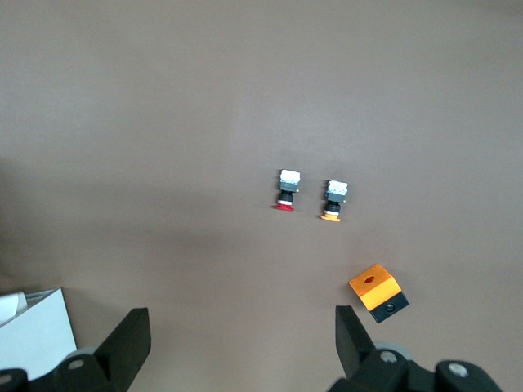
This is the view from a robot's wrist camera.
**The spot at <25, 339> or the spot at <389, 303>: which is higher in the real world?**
spot at <25, 339>

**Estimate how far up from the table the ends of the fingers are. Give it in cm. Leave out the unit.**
46.4

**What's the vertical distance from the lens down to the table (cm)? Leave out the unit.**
61.9

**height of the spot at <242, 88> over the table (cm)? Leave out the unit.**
0.0

